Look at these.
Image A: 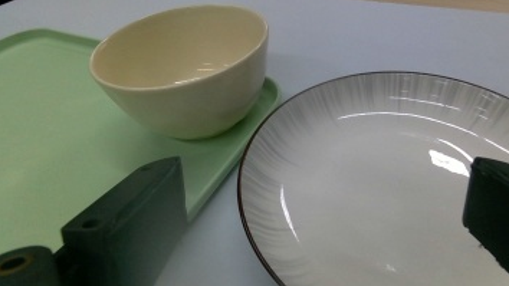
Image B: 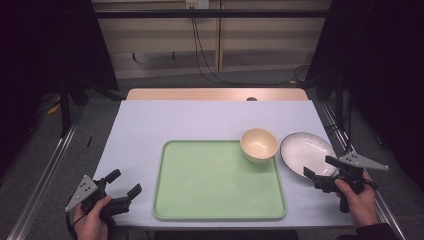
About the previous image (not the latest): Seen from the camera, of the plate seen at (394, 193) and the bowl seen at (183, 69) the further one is the bowl.
